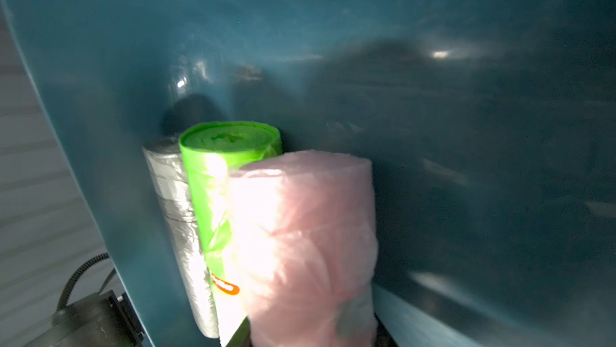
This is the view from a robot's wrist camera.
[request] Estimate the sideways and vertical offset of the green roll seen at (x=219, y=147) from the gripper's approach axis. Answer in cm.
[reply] left by 4.1, up by 6.1
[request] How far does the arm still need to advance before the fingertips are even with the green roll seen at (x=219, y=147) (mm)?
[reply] 33
